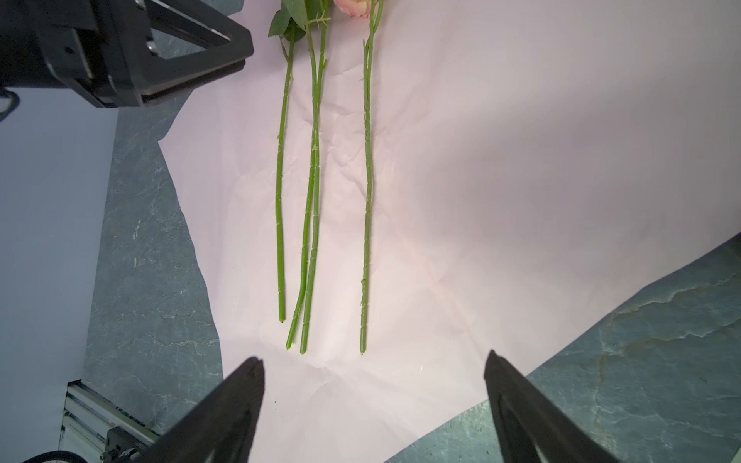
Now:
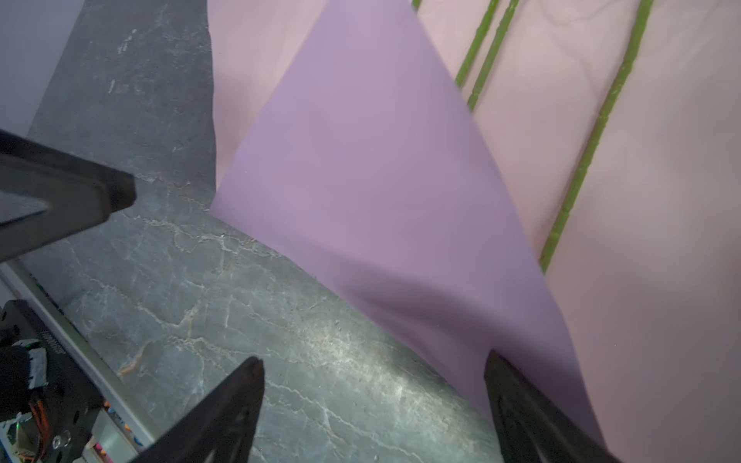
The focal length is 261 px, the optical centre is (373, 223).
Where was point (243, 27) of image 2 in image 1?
[200, 204]
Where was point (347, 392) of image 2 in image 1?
[302, 405]
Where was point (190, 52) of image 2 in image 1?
[175, 227]
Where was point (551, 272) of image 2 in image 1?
[370, 300]
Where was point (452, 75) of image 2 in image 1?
[305, 206]
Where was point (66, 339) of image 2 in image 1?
[150, 440]
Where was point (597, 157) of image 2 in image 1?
[374, 232]
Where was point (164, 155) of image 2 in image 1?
[176, 298]
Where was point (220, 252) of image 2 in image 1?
[221, 348]
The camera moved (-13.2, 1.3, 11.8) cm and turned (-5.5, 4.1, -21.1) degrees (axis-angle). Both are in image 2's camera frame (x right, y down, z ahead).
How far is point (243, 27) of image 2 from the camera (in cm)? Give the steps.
Same point in image 1: (200, 204)
Lens distortion: small, but non-square pixels can throw off triangulation
Depth by eye ≈ 24.7 cm
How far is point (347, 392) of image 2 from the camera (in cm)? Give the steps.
Same point in image 1: (302, 405)
Lens distortion: small, but non-square pixels can throw off triangulation
Depth by eye ≈ 15.8 cm
